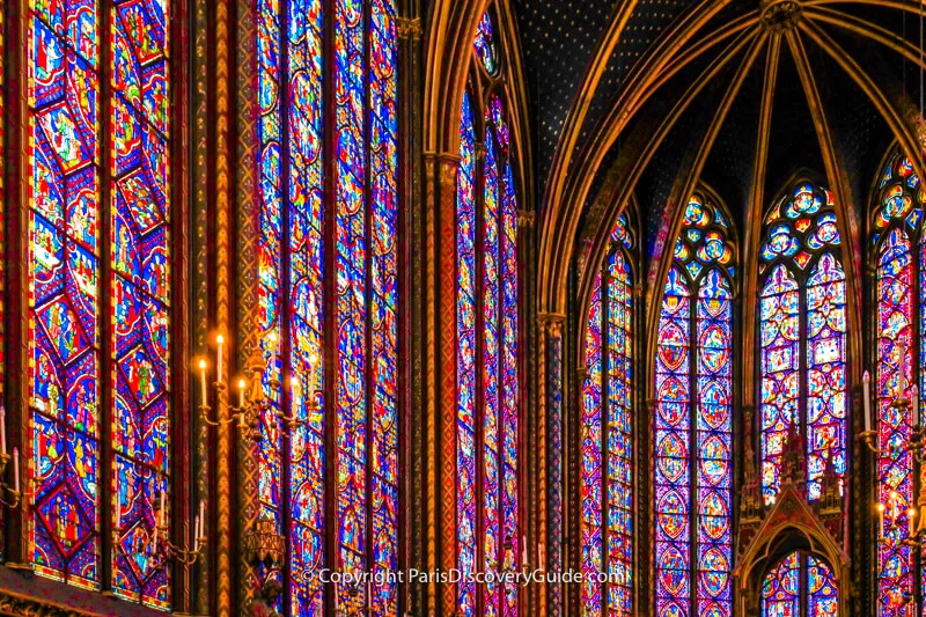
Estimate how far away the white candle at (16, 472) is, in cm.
1315.6
